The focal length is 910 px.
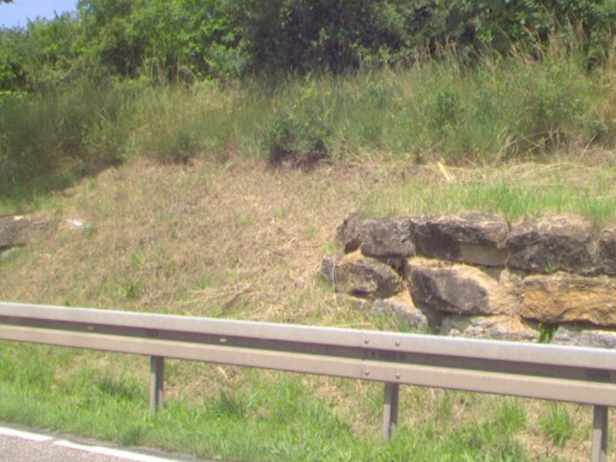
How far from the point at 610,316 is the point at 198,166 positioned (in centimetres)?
724

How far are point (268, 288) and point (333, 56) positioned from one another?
554 centimetres

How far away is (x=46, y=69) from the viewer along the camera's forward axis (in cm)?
1761

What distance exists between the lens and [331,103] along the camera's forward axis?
12.6 metres

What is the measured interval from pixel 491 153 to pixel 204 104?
5165 mm

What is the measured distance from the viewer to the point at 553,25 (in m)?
11.4

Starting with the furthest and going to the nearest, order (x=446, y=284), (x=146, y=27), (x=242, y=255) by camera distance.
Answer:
(x=146, y=27) → (x=242, y=255) → (x=446, y=284)

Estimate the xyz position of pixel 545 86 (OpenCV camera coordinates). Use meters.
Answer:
(2.67, -1.57, 10.20)

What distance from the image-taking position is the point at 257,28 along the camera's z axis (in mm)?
15117

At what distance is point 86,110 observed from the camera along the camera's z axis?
1582cm

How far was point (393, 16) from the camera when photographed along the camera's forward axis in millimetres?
12842

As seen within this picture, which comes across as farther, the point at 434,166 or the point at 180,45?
the point at 180,45

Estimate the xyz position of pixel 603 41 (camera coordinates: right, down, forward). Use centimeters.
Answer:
(367, -227, 1123)

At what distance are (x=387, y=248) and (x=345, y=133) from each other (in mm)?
3487

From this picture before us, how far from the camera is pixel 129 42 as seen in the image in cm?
1720

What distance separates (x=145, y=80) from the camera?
16745 millimetres

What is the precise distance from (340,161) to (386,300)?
3.39 metres

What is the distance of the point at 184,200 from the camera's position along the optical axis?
12073 mm

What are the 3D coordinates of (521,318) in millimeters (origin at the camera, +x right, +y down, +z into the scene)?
(1775, 693, 7554)

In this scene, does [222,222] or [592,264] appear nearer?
[592,264]

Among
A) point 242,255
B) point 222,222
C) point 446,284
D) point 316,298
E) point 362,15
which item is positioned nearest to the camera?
point 446,284

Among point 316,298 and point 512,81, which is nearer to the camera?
point 316,298

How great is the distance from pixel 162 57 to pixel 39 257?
607 cm
